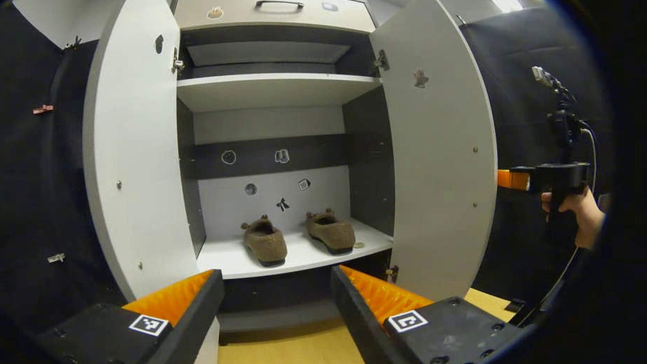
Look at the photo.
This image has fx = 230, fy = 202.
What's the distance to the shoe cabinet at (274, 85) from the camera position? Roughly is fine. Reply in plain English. Relative to the camera, the shoe cabinet at (274, 85) sits at a depth of 48 centimetres.
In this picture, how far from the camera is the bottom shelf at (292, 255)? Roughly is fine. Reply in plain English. From the lens, the bottom shelf at (292, 255) is about 50 centimetres away.
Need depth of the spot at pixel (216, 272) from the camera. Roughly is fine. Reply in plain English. The spot at pixel (216, 272) appears at a camera distance of 14 centimetres.
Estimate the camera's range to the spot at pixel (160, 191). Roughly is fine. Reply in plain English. The estimated depth of the spot at pixel (160, 191) from the camera is 26 centimetres.
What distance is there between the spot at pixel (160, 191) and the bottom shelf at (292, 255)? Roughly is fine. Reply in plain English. distance from the spot at pixel (160, 191) to the bottom shelf at (292, 255) is roughly 34 centimetres
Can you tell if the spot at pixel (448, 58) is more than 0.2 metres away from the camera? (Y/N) Y
